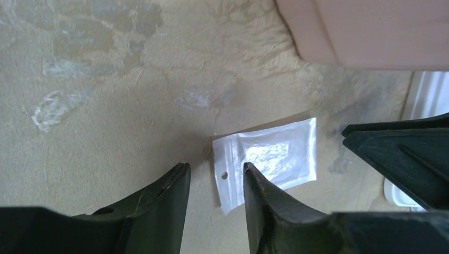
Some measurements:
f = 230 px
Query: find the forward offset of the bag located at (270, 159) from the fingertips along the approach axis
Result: The remaining forward travel before the fingers are even with the bag located at (270, 159) is 2.9 cm.
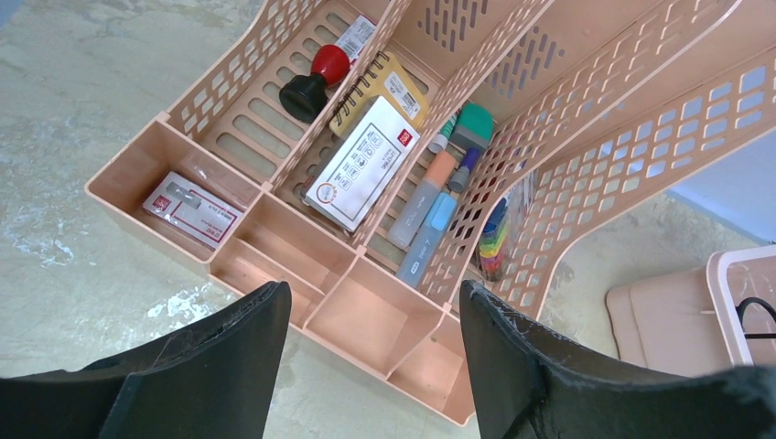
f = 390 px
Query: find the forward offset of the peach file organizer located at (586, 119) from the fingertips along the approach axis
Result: The remaining forward travel before the fingers are even with the peach file organizer located at (586, 119) is 16.4 cm.
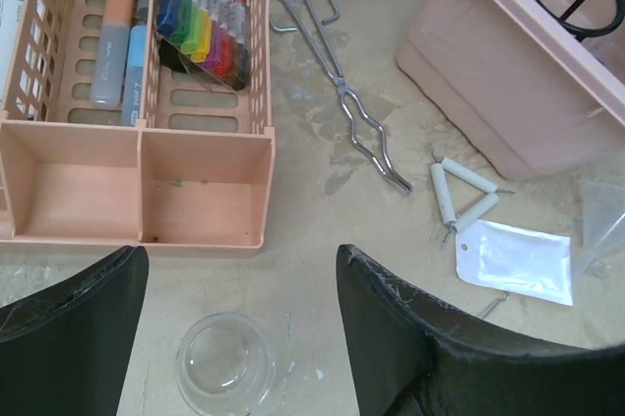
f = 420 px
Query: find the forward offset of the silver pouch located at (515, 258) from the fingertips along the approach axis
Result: The remaining forward travel before the fingers are even with the silver pouch located at (515, 258) is 11.4 cm.
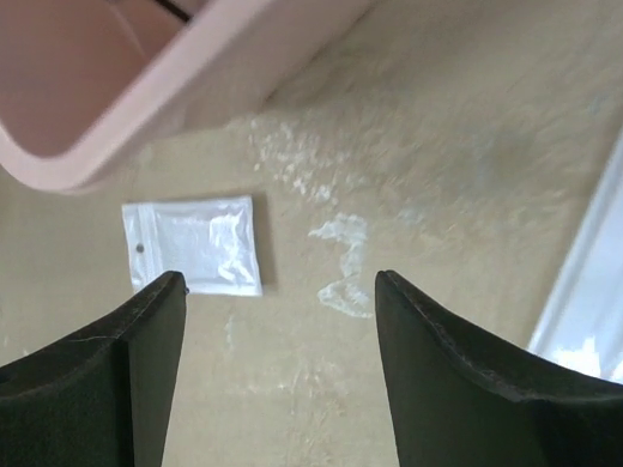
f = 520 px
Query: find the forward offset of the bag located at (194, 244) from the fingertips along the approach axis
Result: The remaining forward travel before the fingers are even with the bag located at (194, 244) is 11.2 cm.
